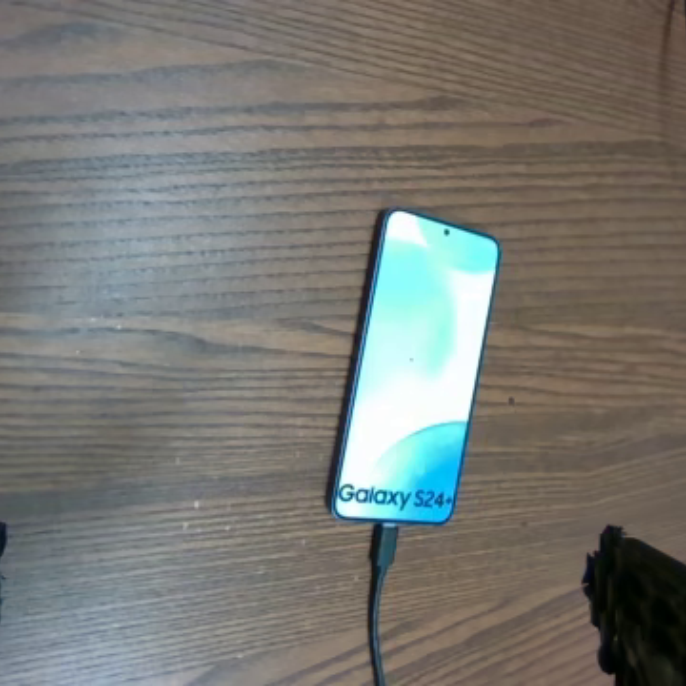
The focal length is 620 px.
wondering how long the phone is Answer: 15.6 centimeters
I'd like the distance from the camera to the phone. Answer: 31.8 centimeters
